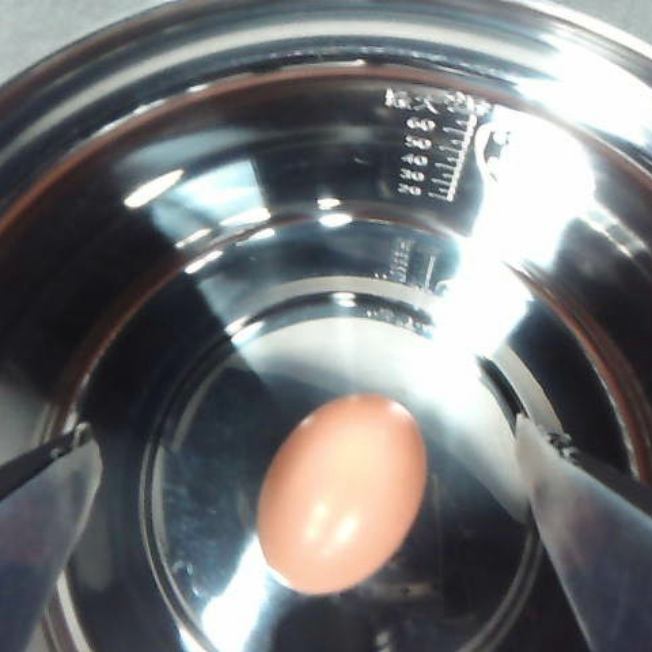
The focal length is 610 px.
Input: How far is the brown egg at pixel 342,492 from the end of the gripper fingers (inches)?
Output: 1.4 in
